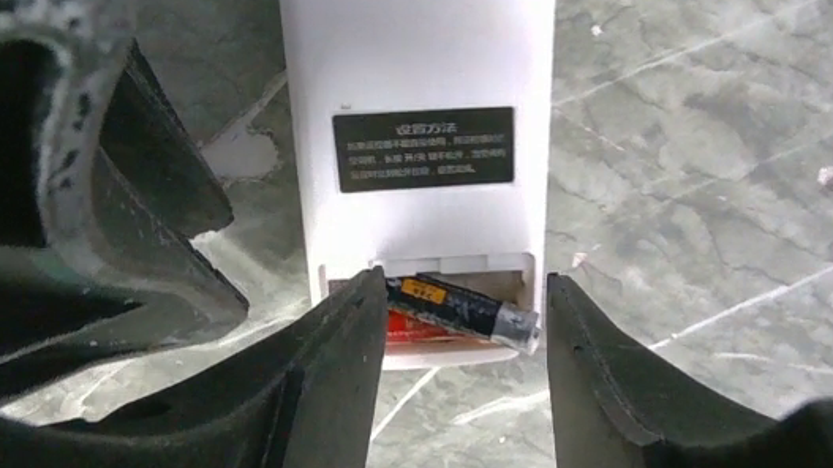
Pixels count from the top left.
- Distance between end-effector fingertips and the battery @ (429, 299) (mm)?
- Around 12mm, I'd say.
